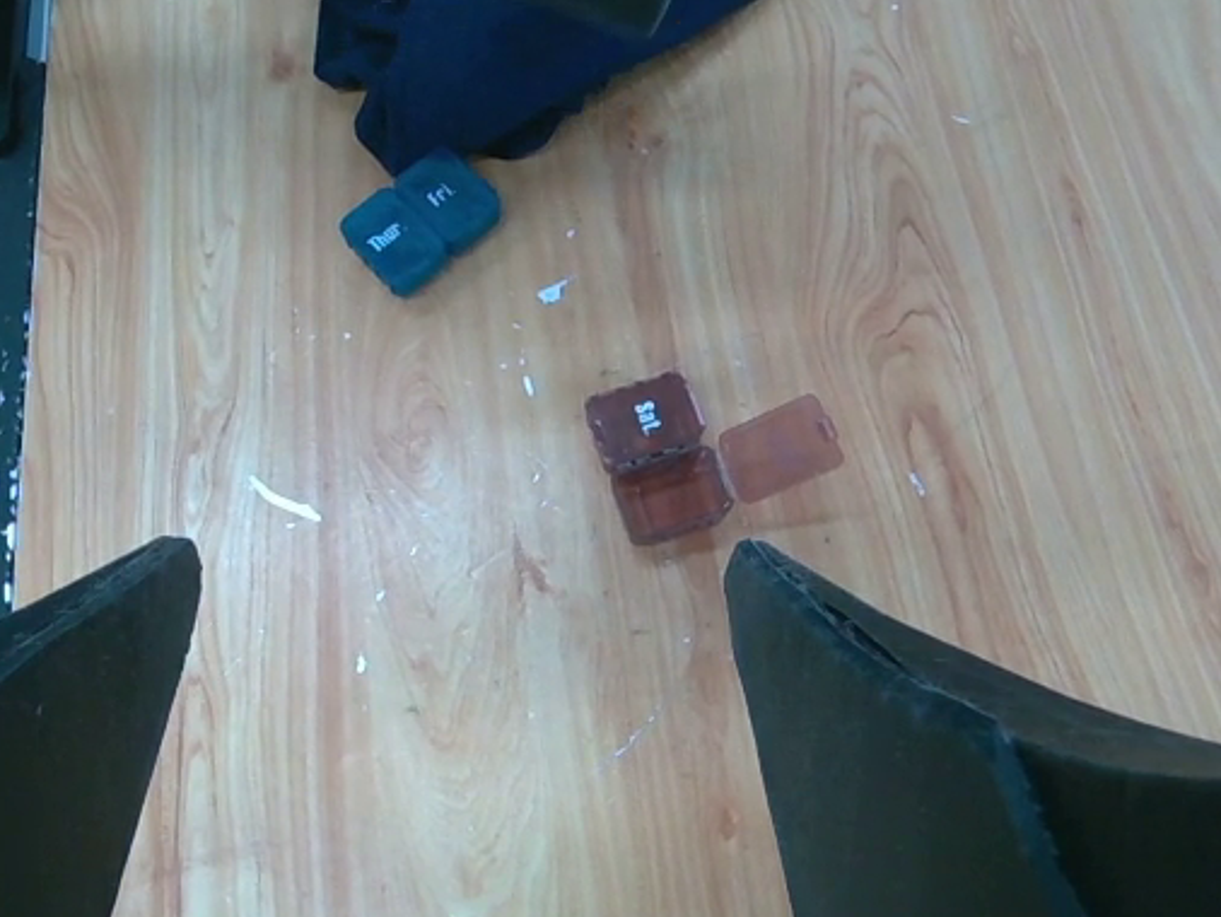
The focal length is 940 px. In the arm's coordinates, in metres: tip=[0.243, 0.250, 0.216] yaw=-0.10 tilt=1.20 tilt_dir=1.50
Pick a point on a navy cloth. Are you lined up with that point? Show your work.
Navy cloth: at (466, 68)
Going straight down, the gripper lands at: (511, 679)
Error right in the image ≈ -0.016 m
Error up in the image ≈ 0.227 m
Image right, in the arm's axes = (cos(yaw), sin(yaw)) = (cos(-0.10), sin(-0.10)) = (0.995, -0.100)
Image up, in the arm's axes = (-sin(yaw), cos(yaw)) = (0.100, 0.995)
Move = error right · image right + error up · image up = -0.016 · (0.995, -0.100) + 0.227 · (0.100, 0.995) = (0.007, 0.227) m
Goal = tip + move = (0.243, 0.250) + (0.007, 0.227) = (0.250, 0.477) m
Length of the move = √(0.007² + 0.227²) = 0.227 m
Lined up (within 0.02 m)? 0.227 ≥ 0.02, so no
